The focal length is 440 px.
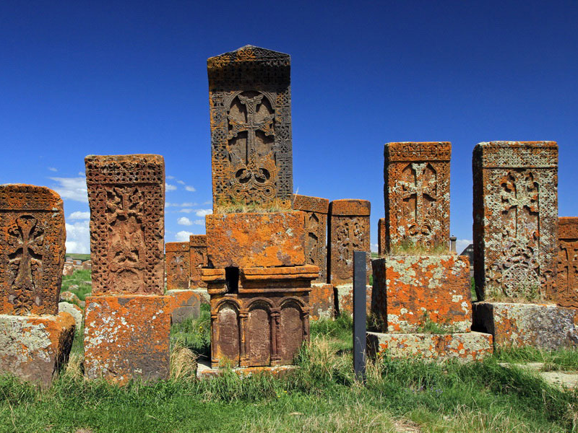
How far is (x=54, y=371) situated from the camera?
14.1 feet

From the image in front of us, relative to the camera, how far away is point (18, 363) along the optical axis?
427 cm

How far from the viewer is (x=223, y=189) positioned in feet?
16.1

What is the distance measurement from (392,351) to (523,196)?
8.02 feet

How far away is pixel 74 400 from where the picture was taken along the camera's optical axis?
156 inches

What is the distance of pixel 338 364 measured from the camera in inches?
177

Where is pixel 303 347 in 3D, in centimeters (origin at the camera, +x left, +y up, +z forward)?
(-14, -137, 462)

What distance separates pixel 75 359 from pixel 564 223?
25.7 ft

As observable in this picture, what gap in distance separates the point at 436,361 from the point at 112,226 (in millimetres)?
3653

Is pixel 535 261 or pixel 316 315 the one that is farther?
pixel 316 315

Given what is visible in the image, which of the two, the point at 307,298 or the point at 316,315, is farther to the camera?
the point at 316,315

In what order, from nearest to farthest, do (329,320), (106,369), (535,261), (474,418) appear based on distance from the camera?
(474,418)
(106,369)
(535,261)
(329,320)

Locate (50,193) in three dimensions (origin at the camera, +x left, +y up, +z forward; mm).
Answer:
(2486, 238, 4561)

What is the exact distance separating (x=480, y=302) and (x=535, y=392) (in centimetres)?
138

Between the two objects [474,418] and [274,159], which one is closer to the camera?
[474,418]

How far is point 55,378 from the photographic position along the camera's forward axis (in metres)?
4.28

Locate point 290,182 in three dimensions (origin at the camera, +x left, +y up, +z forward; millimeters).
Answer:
(-18, 385, 4975)

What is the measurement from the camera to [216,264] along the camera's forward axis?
4.55 m

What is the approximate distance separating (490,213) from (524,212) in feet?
1.39

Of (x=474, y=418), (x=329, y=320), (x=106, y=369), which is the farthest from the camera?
(x=329, y=320)

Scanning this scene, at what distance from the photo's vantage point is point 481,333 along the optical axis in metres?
4.86

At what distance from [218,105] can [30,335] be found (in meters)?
3.07

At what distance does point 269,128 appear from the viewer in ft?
16.6
